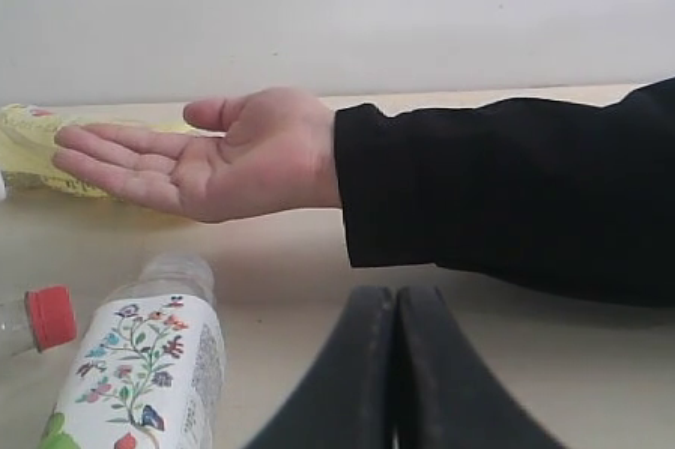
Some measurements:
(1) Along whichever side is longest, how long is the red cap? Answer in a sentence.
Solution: The maximum extent of the red cap is roughly 0.030 metres.
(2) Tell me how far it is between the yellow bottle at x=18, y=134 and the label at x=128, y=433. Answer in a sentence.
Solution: The direct distance between the yellow bottle at x=18, y=134 and the label at x=128, y=433 works out to 0.336 metres.
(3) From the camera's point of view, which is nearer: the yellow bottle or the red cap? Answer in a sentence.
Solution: Of the yellow bottle and the red cap, the shallower in depth is the red cap.
